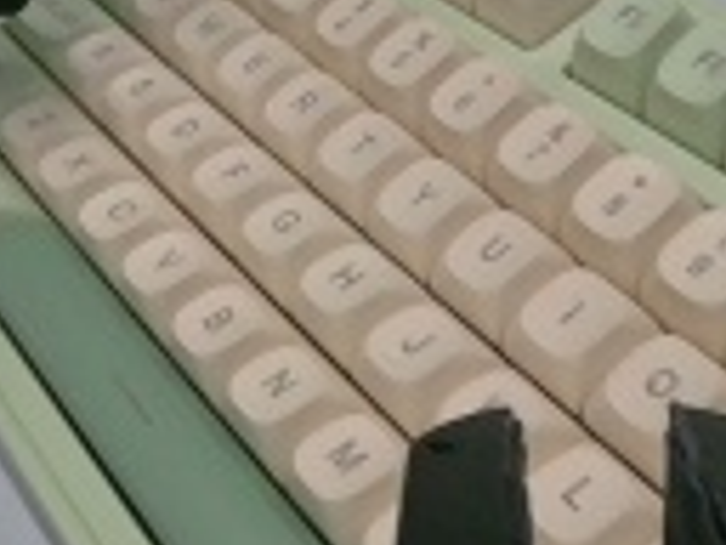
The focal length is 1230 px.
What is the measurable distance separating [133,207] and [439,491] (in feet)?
0.479

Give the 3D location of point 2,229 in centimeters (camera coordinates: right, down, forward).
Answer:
(-6.5, -0.7, 23.6)

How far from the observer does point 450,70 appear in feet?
0.739

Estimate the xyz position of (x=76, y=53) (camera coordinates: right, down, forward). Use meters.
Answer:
(-0.058, -0.044, 0.269)

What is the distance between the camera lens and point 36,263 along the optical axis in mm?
225

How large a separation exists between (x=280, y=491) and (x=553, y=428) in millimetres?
41

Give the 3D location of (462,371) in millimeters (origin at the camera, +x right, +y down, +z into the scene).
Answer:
(15, 15, 178)

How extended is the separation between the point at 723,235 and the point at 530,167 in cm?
3.6

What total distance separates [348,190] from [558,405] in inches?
2.41

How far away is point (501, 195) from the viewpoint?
205 millimetres

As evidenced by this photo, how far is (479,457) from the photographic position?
0.319 feet

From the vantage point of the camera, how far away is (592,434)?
0.168 m

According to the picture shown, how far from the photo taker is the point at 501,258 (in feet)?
0.623

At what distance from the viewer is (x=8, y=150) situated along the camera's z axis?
25.4 centimetres

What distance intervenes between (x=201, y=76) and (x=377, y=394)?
0.097 metres

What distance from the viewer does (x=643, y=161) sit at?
0.190 meters

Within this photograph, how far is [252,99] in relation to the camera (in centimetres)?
24.1

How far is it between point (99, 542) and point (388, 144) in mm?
84
